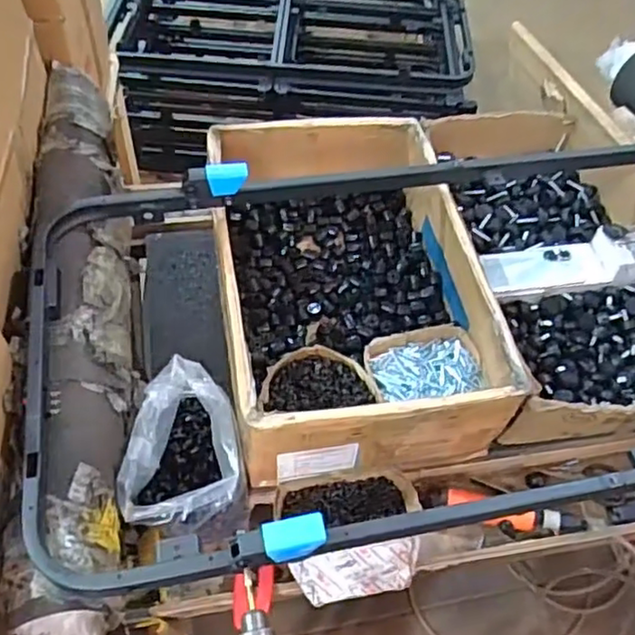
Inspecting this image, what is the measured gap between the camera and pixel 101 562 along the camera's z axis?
24.82 inches

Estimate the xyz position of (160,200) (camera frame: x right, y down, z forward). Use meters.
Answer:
(-0.208, -0.155, 0.858)

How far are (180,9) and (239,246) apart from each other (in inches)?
57.53

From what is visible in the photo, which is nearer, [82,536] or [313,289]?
[82,536]

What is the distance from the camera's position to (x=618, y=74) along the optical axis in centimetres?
130.3

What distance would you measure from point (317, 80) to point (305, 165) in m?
0.762

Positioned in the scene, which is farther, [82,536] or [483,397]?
[483,397]

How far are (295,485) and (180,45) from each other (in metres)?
1.841

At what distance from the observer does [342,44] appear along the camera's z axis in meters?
2.199

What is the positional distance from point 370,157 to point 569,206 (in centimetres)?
37.6

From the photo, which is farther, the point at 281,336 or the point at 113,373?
the point at 281,336

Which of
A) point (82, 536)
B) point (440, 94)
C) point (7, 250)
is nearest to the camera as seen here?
point (82, 536)

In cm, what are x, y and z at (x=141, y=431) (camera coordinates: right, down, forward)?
(-20.0, 12.9, 73.7)

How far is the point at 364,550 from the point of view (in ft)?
2.442

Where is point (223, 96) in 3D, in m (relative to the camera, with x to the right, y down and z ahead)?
(-0.265, -0.627, 1.832)

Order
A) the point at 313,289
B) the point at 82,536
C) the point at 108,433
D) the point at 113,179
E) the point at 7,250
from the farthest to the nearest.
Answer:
the point at 313,289 > the point at 113,179 > the point at 7,250 > the point at 108,433 > the point at 82,536

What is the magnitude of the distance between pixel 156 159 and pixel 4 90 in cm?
120.0

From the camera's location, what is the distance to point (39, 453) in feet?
2.065

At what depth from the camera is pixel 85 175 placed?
914mm

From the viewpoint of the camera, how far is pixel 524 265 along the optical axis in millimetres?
1020

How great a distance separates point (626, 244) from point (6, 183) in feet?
2.975

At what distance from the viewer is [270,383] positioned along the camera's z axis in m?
0.867

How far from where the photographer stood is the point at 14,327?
0.761m
